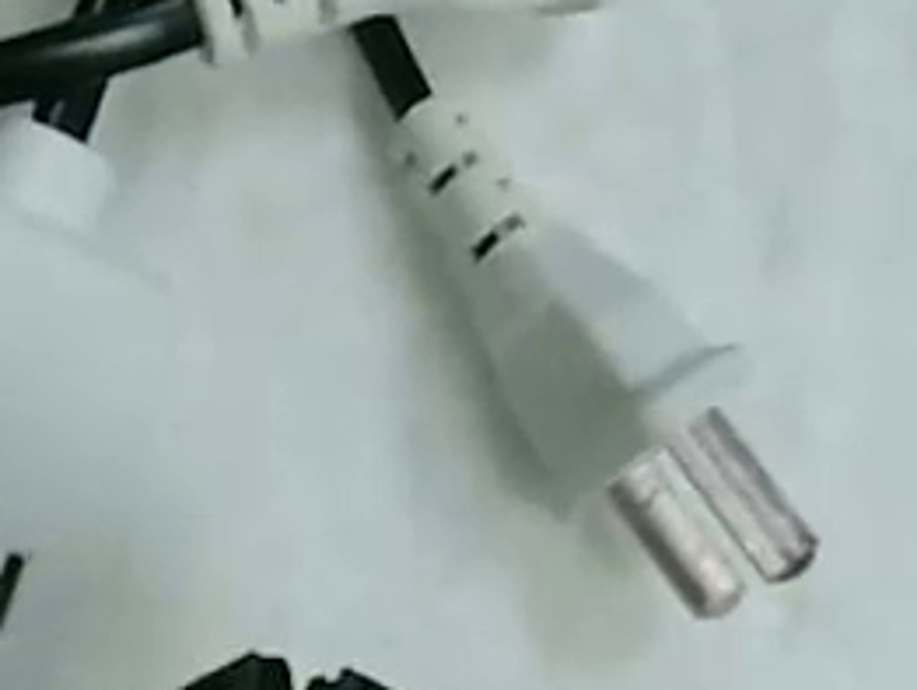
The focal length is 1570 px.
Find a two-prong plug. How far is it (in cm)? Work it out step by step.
Location: (614, 387)
Endpoints: (489, 144), (740, 593)
Span in the image = √((740 − 489)² + (593 − 144)²) = 514 px
True span ≈ 4.5 cm
Distance = focal length × true span / span in the image = 1570 × 4.5 / 514 = 13.7 cm
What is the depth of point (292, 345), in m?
0.146
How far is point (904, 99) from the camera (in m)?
0.153
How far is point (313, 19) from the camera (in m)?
0.130
